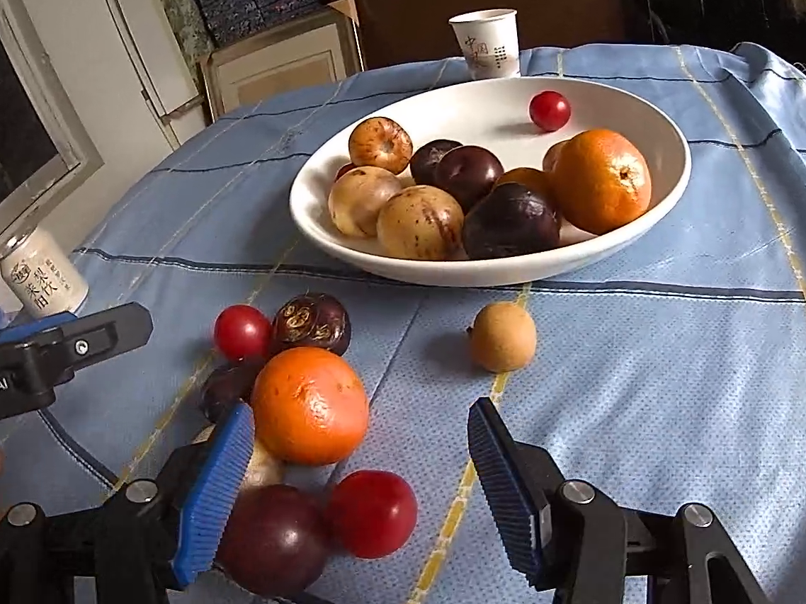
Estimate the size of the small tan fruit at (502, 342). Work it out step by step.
Real size ~ 2.8 cm
Endpoints: (498, 302), (506, 372)
Apparent size = sqrt((506 - 498)**2 + (372 - 302)**2) = 70 px
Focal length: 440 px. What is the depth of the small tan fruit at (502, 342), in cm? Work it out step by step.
Depth = focal length * real size / apparent size = 440 * 2.8 / 70 = 17.6 cm
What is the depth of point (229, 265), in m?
0.31
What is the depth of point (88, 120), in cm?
114.5
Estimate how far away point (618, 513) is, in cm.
6.4
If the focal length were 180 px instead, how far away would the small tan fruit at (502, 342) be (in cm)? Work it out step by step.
Depth = focal length * real size / apparent size = 180 * 2.8 / 70 = 7.2 cm
